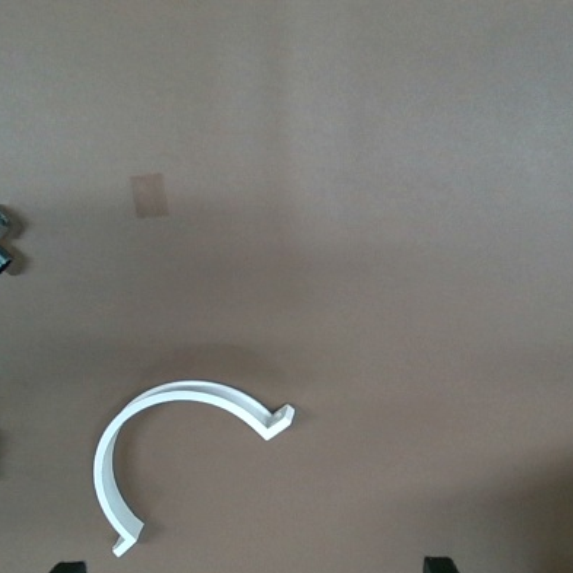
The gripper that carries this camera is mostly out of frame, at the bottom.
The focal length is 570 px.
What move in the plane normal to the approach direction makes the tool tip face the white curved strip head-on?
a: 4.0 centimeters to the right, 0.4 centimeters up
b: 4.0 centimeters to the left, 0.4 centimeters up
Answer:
b
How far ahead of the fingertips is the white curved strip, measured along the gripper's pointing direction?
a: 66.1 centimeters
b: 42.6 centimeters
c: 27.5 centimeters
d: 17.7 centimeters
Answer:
c
